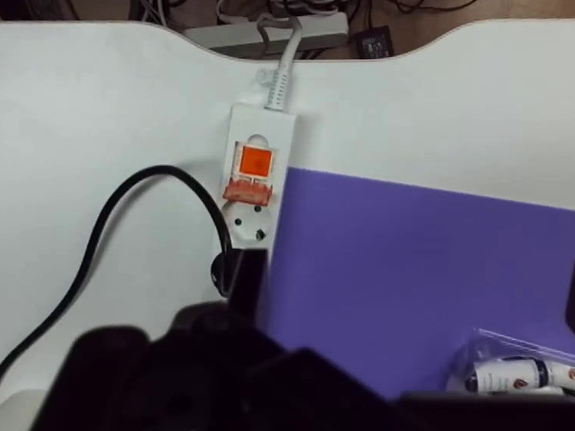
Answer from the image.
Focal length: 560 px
Prompt: Estimate depth: the orange switch at pixel (255, 161). No need to be exact. Say it as you would aloud.
Response: Forty-two centimetres.

Prompt: Could you tell me how far apart the orange switch at pixel (255, 161) and the spot at (294, 396) really are? No need to be exact. Say it as you would aloud.
Response: Thirty-four centimetres.

Prompt: Tell me the distance from the viewpoint to the spot at (21, 291). No need to be exact. Say it as you would aloud.
Response: Forty-eight centimetres.

Prompt: Which is nearer to the camera, would you say: the spot at (374, 124) or the spot at (294, 396)?
Response: The spot at (294, 396).

Prompt: Estimate how far the spot at (374, 124) lies from the spot at (530, 63) in the physical scene. No need to be exact. Say it as you would aloud.
Response: Thirteen centimetres.

Prompt: From the camera, how far is the spot at (419, 151)? No need to be exact. Say it as you would aloud.
Response: Forty-six centimetres.

Prompt: If I'm looking through this camera, how far away is the spot at (3, 240)? No need to be exact. Say it as you would aloud.
Response: Forty-eight centimetres.

Prompt: Could you work out the distance between the spot at (21, 291) and the spot at (419, 151)? No need to be exact. Say it as you would aloud.
Response: Thirty-five centimetres.

